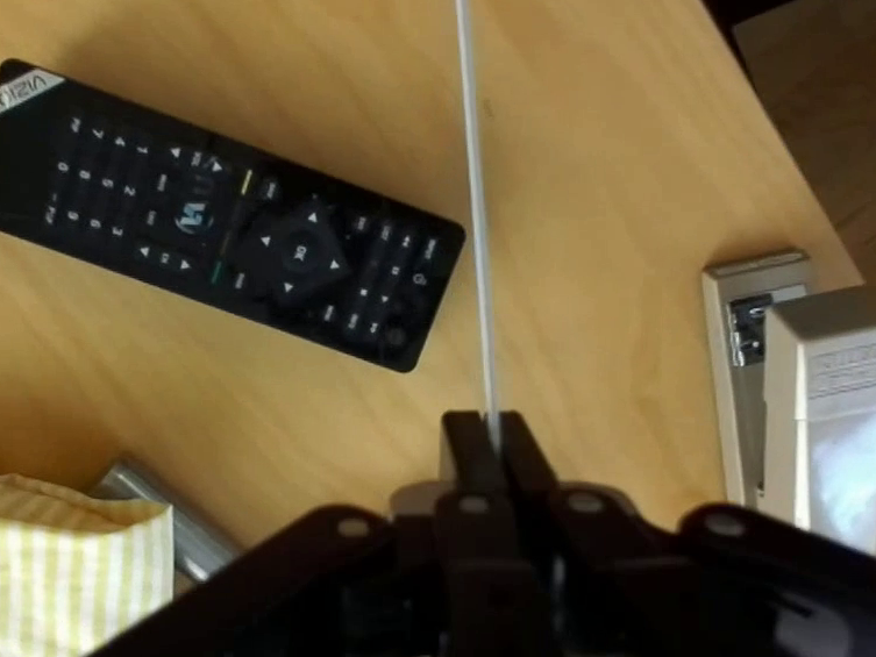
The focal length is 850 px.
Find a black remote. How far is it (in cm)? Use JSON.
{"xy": [107, 181], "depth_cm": 28.5}
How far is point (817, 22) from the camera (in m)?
1.05
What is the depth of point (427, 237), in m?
0.29
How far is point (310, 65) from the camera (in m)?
0.30
